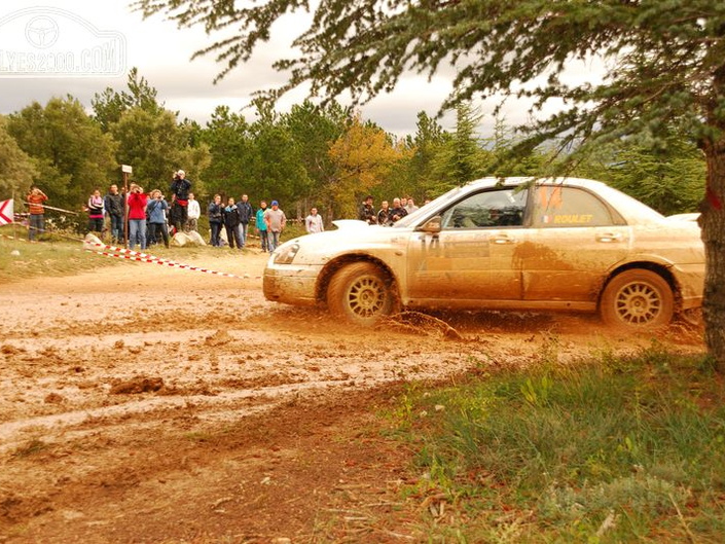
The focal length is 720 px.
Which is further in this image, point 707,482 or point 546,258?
point 546,258

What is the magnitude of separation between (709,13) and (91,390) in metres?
4.91

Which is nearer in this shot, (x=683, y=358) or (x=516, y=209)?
(x=683, y=358)

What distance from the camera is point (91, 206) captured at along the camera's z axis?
24.1 meters

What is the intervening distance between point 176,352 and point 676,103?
5.35 m

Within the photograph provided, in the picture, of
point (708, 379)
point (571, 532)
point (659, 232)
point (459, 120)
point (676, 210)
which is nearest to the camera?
point (571, 532)

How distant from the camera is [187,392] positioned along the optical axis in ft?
18.7

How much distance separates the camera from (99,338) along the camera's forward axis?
7923mm

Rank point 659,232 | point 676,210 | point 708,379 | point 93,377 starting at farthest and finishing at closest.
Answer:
point 676,210
point 659,232
point 93,377
point 708,379

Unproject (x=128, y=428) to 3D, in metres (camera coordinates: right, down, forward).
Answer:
(-1.53, 1.02, 4.72)

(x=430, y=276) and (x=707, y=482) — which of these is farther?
(x=430, y=276)

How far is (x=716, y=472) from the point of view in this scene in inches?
134

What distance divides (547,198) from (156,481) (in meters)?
5.75

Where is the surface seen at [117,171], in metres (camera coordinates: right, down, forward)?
(-20.46, -8.43, 60.37)

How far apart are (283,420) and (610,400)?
2107 mm

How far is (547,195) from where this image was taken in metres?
8.21

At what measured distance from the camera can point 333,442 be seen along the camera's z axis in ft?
14.3

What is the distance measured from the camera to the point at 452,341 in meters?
7.95

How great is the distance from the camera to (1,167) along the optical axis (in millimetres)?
39215

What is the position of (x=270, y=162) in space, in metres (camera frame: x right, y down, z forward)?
(-7.78, -9.26, 61.43)

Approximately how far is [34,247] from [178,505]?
53.8 feet

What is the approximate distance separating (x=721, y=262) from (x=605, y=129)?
1.64 meters

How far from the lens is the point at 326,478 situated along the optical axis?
12.4 ft
